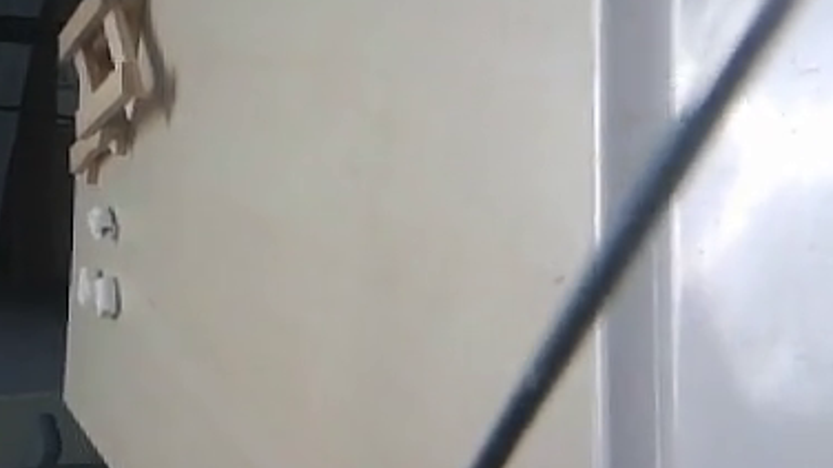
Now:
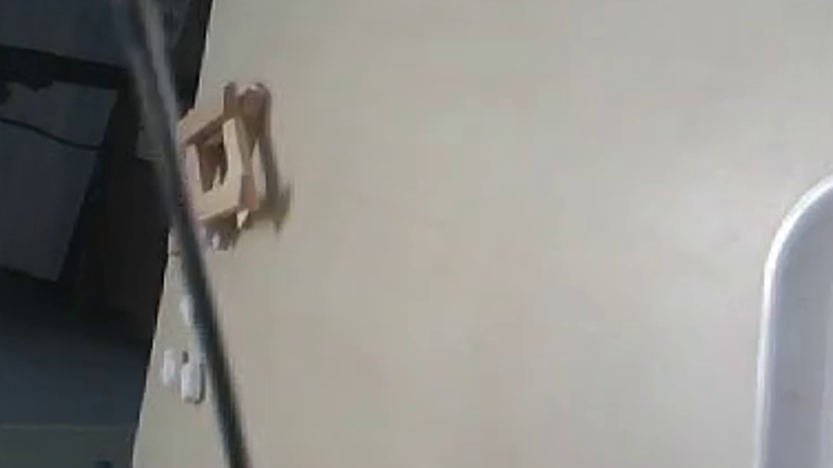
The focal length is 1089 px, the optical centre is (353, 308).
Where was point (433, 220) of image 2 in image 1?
[301, 58]
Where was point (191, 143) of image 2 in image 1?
[77, 47]
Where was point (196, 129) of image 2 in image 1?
[78, 31]
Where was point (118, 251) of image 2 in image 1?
[51, 215]
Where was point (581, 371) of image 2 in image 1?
[444, 162]
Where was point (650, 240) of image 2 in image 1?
[493, 8]
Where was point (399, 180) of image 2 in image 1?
[269, 28]
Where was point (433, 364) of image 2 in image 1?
[314, 203]
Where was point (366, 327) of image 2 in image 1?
[253, 186]
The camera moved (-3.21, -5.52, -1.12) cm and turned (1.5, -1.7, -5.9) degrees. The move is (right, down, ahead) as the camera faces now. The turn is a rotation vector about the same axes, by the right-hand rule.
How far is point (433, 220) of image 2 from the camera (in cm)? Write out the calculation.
Same point in image 1: (301, 58)
Lens distortion: small
With the camera's turn undone = (301, 58) rotated by (-1.5, 1.7, 5.9) degrees = (358, 86)
Disparity in y = 86 - 220 = -134 px
Pixels from centre = 86 - 308 = -222 px
Depth = (focal length * move down - pixels from centre * move ahead) / disparity = (1089 * (-5.52) - (-222) * (-1.12)) / (-134) = (-6011.28 - 248.64) / (-134) = -6259.92 / (-134) = 46.7 cm
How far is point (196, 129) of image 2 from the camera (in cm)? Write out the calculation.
Same point in image 1: (78, 31)
Lens distortion: small
With the camera's turn undone = (78, 31) rotated by (-1.5, 1.7, 5.9) degrees = (142, 38)
Disparity in y = 38 - 129 = -91 px
Pixels from centre = 38 - 308 = -270 px
Depth = (focal length * move down - pixels from centre * move ahead) / disparity = (1089 * (-5.52) - (-270) * (-1.12)) / (-91) = (-6011.28 - 302.4) / (-91) = -6313.68 / (-91) = 69.4 cm
